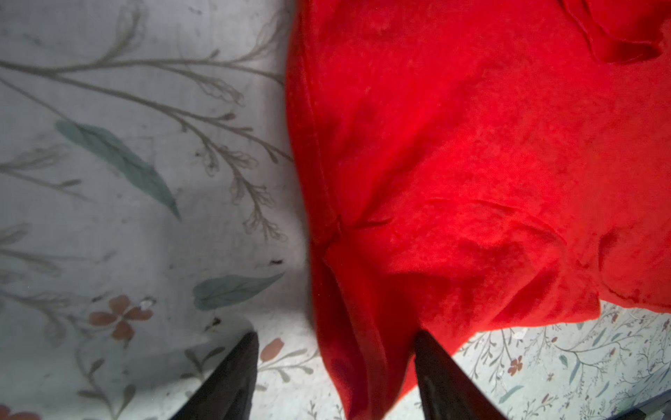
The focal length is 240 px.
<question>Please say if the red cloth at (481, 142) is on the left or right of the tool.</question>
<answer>Confirmed: right.</answer>
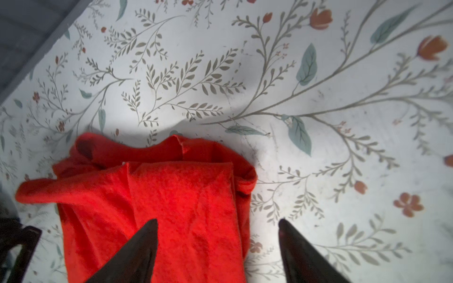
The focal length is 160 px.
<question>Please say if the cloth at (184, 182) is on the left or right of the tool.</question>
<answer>Confirmed: left.</answer>
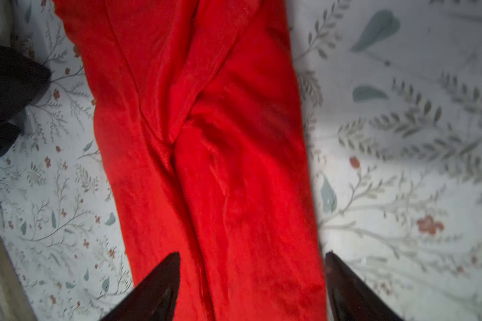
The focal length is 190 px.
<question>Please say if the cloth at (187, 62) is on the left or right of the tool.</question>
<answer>Confirmed: left.</answer>
